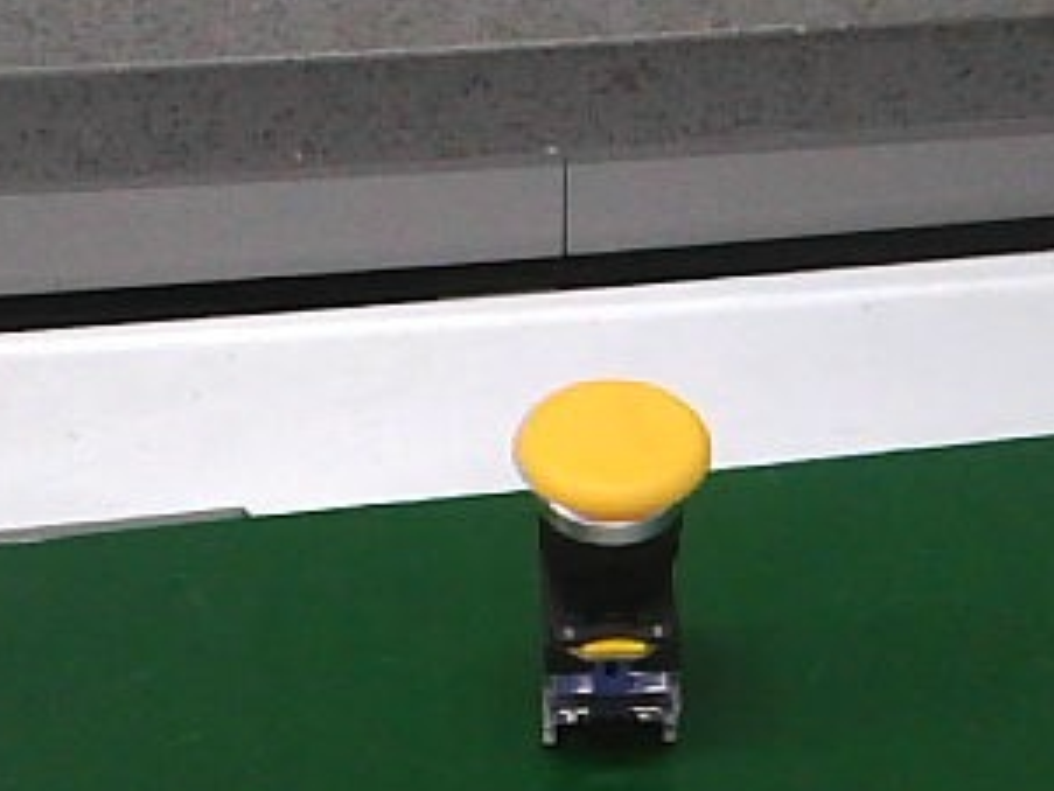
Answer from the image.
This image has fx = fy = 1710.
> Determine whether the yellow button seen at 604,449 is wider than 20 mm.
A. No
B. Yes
B
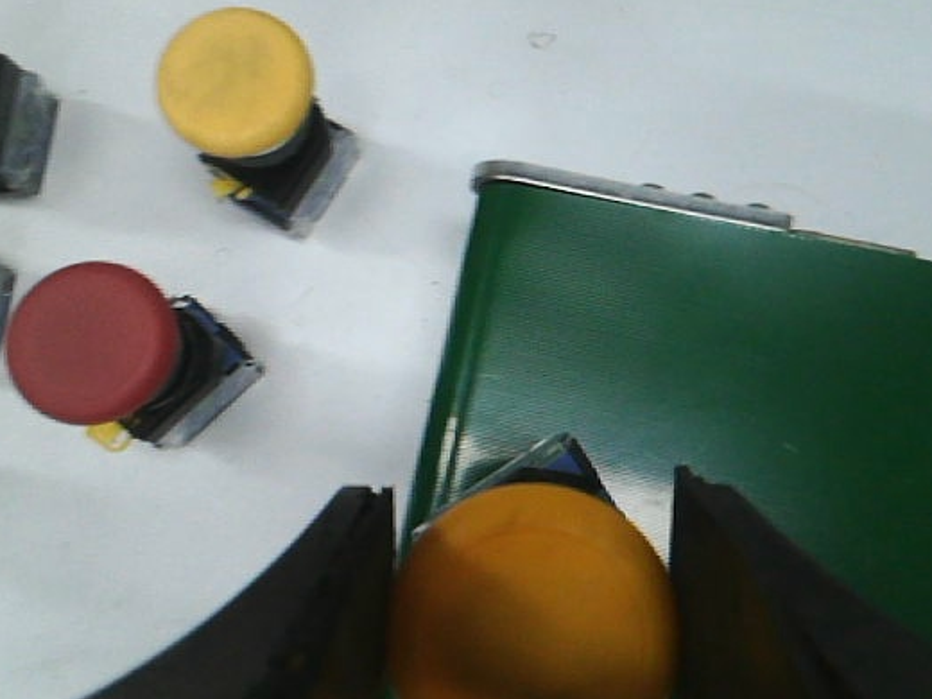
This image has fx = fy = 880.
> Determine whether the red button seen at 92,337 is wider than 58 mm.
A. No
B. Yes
A
